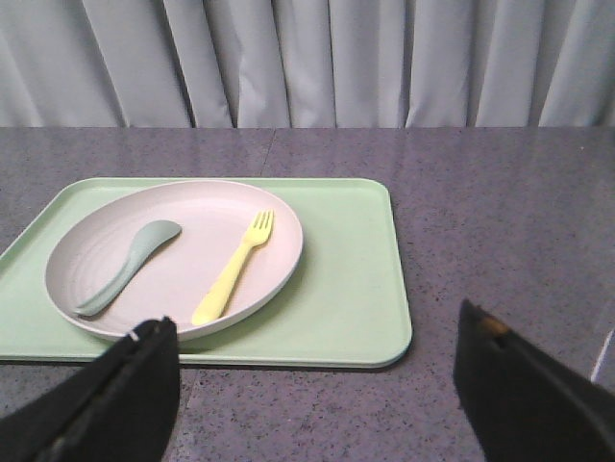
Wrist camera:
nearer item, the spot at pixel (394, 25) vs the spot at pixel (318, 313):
The spot at pixel (318, 313).
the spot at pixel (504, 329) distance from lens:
10.0 centimeters.
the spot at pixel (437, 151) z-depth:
63.7 centimeters.
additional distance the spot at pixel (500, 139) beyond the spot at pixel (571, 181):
10.4 centimeters.
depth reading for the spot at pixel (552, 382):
8.0 centimeters.
